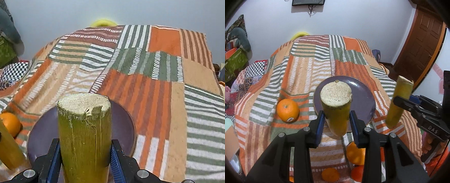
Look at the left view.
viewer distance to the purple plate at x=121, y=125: 27.1 cm.
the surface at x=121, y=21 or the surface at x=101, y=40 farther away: The surface at x=121, y=21.
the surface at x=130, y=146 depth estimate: 23.3 cm.
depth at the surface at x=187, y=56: 46.3 cm.
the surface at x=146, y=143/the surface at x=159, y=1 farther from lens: The surface at x=159, y=1.
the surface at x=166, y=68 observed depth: 42.8 cm.
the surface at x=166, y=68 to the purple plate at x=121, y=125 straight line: 24.4 cm.
